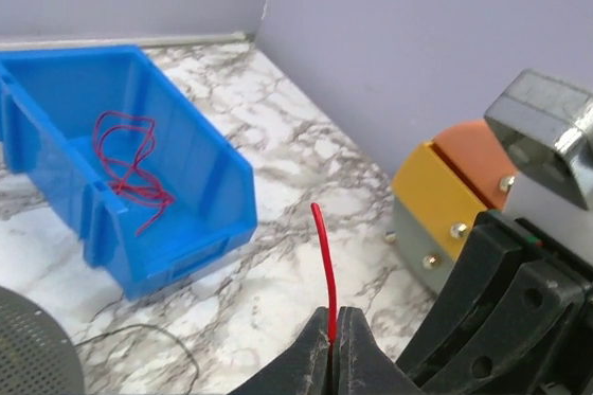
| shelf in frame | 0 |
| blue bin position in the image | (x=216, y=201) |
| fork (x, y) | Fork not visible |
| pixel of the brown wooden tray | Not in frame |
